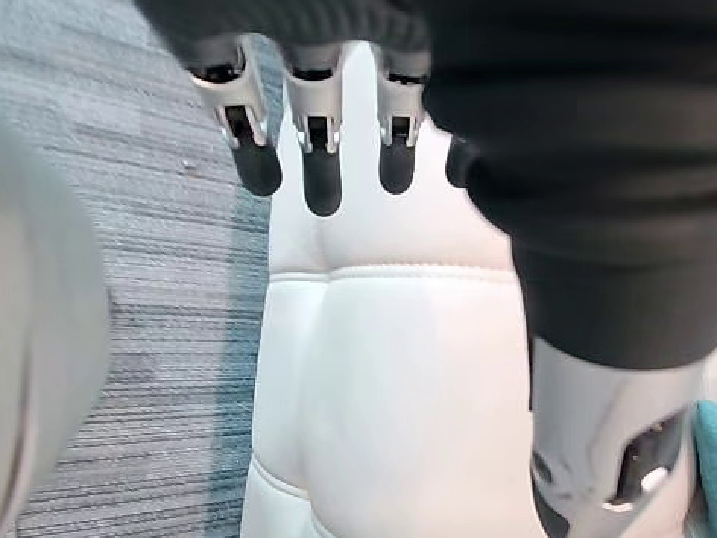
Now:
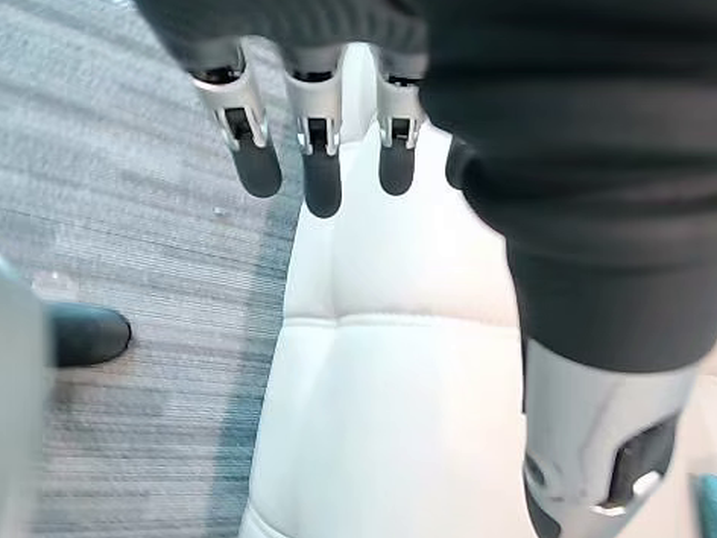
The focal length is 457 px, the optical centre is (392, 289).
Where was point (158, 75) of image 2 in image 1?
[102, 12]
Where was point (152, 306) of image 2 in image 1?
[129, 268]
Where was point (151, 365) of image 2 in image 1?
[135, 328]
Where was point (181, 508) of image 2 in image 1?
[184, 465]
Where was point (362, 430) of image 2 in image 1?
[362, 381]
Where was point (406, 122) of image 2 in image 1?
on the gripper
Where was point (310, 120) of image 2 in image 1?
on the gripper
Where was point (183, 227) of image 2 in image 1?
[150, 182]
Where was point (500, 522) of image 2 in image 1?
[506, 460]
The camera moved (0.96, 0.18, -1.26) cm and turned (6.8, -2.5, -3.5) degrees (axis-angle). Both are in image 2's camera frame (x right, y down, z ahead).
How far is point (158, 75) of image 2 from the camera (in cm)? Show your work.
Same point in image 1: (102, 12)
Lens distortion: small
With the camera's turn undone = (102, 12) rotated by (-6.8, 2.5, 3.5) degrees = (160, 72)
Parallax in y = 72 − 75 = -3 px, too small to triangulate
Depth ≈ 60.4 cm
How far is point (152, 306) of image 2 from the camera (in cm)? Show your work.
Same point in image 1: (129, 268)
Lens distortion: small
With the camera's turn undone = (129, 268) rotated by (-6.8, 2.5, 3.5) degrees = (155, 307)
Parallax in x = 155 − 152 = 3 px, too small to triangulate
Depth ≈ 56.4 cm
